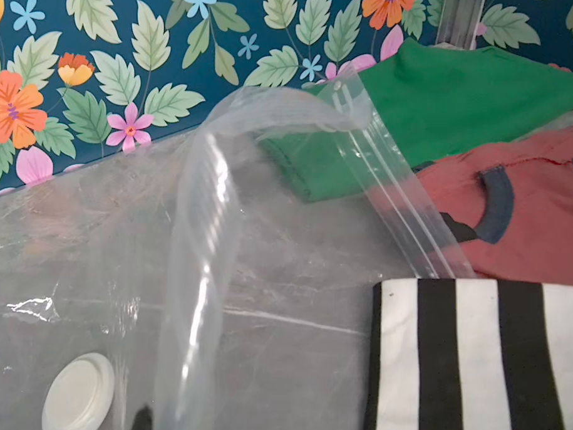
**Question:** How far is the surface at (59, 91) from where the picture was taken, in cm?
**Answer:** About 40.1 centimetres

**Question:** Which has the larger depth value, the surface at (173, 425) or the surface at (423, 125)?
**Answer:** The surface at (423, 125)

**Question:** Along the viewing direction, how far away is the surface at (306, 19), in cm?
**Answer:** About 51.8 centimetres

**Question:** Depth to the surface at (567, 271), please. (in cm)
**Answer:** About 31.4 centimetres

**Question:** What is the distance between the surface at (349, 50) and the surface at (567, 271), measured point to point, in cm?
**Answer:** About 35.8 centimetres

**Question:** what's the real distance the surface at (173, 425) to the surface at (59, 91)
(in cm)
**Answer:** About 41.9 centimetres

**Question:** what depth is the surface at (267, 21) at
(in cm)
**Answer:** About 49.1 centimetres

